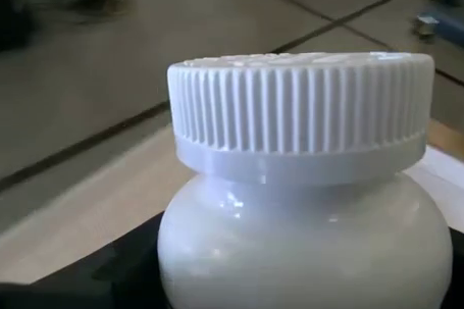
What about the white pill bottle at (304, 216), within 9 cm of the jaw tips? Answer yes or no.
yes

